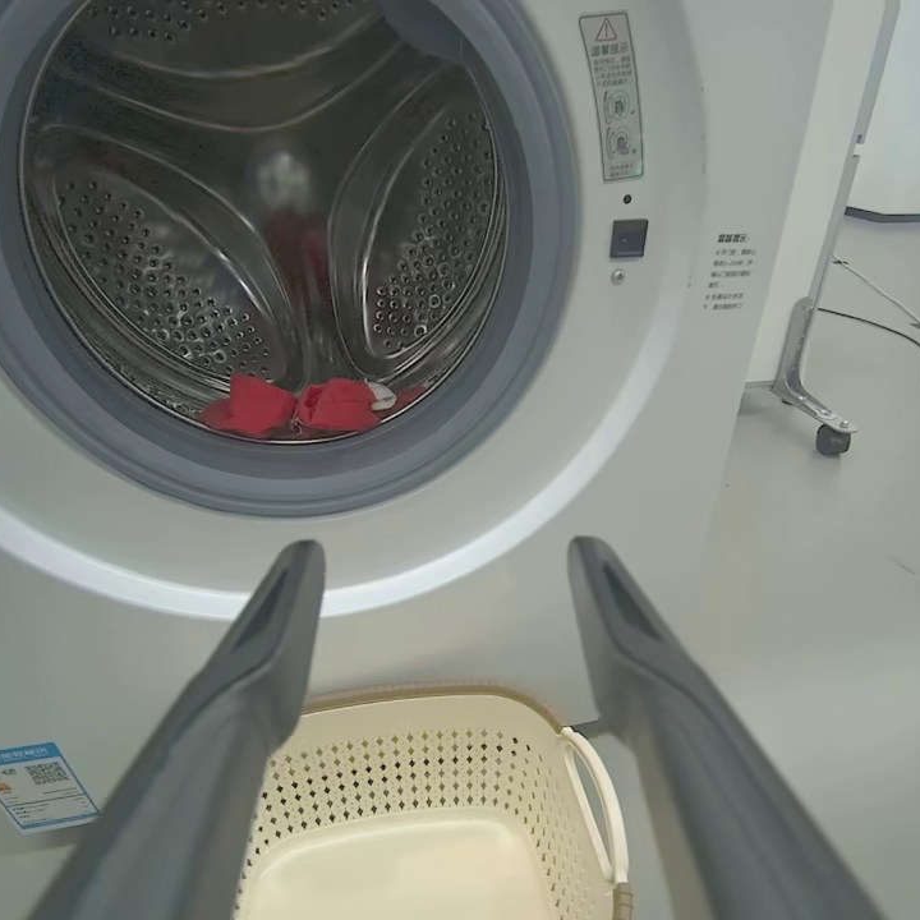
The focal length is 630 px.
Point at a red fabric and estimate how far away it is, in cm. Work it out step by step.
Location: (335, 404)
Endpoints: (298, 405), (371, 405)
Size in pixels = 371 - 298 = 73 px
True size ≈ 4.9 cm
Depth = focal length × true size / size in pixels = 630 × 4.9 / 73 = 42.3 cm
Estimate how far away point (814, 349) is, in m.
1.385
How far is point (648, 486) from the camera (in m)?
0.411
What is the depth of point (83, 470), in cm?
35.2
